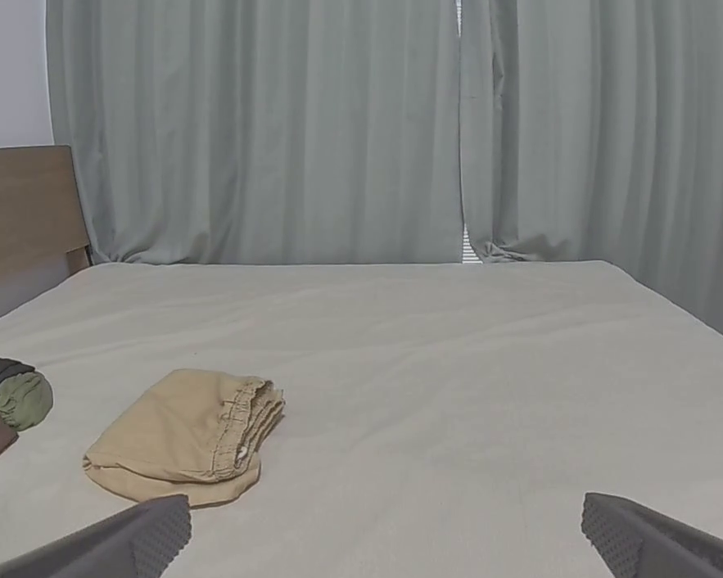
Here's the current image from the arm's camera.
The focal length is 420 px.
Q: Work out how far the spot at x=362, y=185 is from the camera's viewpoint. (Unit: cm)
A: roughly 142.8cm
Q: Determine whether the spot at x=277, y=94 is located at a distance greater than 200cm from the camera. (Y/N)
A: N
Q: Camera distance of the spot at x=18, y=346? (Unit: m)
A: roughly 0.824m
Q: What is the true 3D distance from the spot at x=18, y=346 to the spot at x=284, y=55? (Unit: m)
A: roughly 1.142m
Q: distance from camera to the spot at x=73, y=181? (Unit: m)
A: roughly 1.427m
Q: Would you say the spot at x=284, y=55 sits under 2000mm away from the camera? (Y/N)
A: Y
